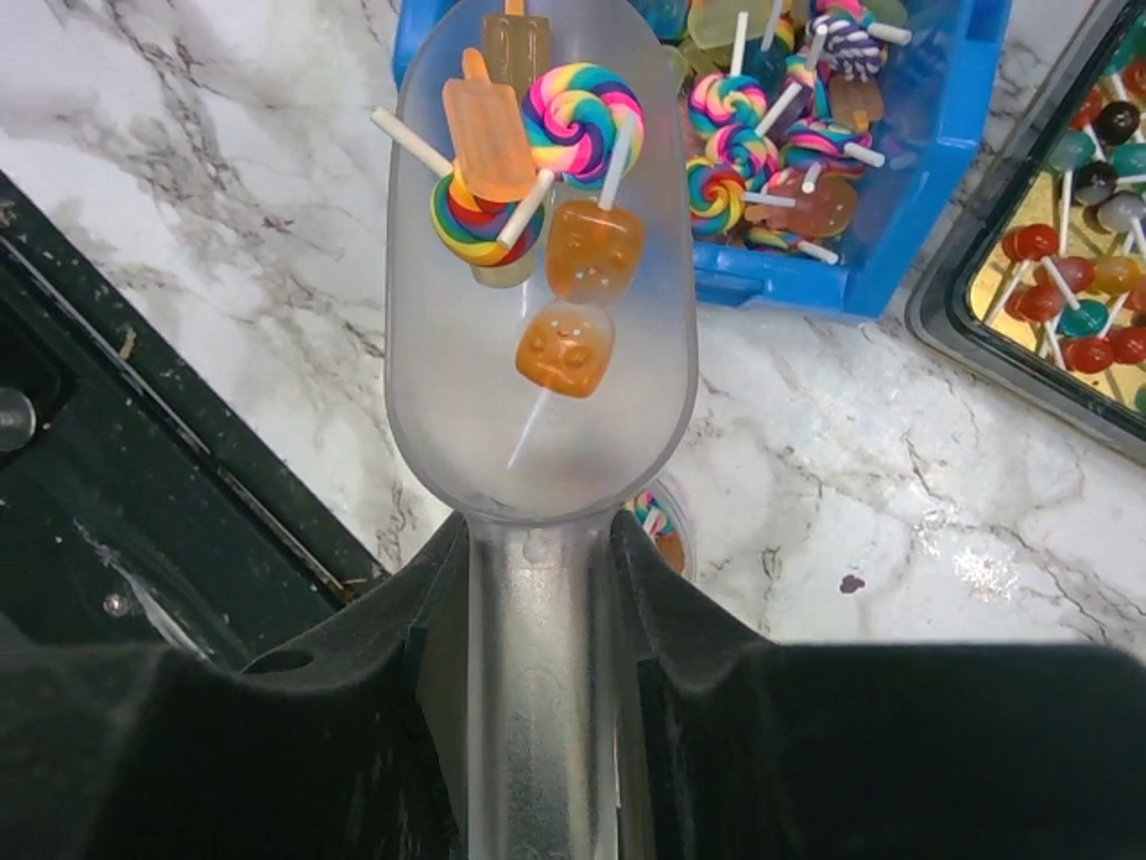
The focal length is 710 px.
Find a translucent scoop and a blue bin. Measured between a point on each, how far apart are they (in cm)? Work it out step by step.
Translucent scoop: at (539, 464), depth: about 12.2 cm
Blue bin: at (937, 81), depth: about 17.5 cm
Offset across the image: about 13.5 cm
Depth offset = 17.5 - 12.2 = 5.3 cm
Total distance = sqrt(offset across the image^2 + depth offset^2) = sqrt(13.5^2 + 5.3^2) = 14.5 cm
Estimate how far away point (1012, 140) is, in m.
0.265
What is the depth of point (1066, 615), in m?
0.276
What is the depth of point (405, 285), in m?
0.135
